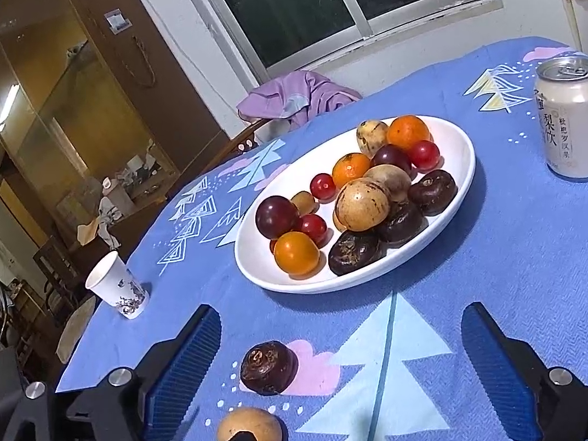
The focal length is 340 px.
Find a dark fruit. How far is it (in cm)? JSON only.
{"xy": [274, 215], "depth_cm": 29.3}
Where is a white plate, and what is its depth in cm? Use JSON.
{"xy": [253, 257], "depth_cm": 32.4}
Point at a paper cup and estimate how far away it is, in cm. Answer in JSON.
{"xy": [110, 279], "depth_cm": 37.4}
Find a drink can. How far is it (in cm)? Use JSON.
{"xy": [570, 86], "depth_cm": 19.0}
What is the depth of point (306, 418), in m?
0.197
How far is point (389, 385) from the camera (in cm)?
19.1
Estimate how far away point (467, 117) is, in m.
0.389
